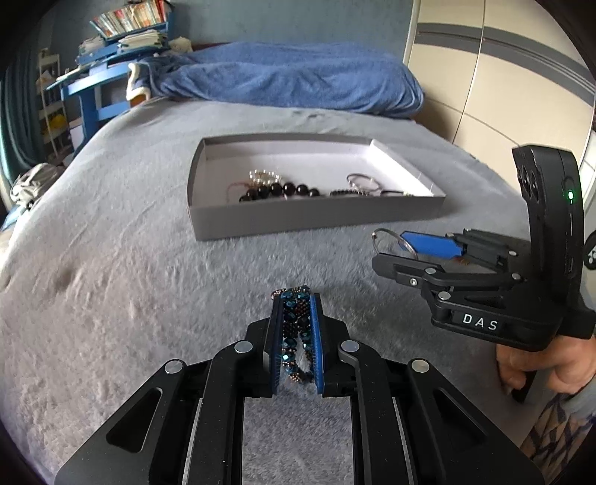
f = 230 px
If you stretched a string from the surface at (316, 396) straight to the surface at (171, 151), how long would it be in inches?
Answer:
16.1
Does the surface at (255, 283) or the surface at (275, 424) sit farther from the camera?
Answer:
surface at (255, 283)
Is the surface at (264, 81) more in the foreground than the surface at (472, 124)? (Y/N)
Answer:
Y
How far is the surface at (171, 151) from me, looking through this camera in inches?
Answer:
13.2
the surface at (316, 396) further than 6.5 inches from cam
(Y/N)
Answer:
N
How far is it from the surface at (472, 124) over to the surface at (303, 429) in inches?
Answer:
67.9
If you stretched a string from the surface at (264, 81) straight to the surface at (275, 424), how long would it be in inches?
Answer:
40.9
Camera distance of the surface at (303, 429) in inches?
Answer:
3.6
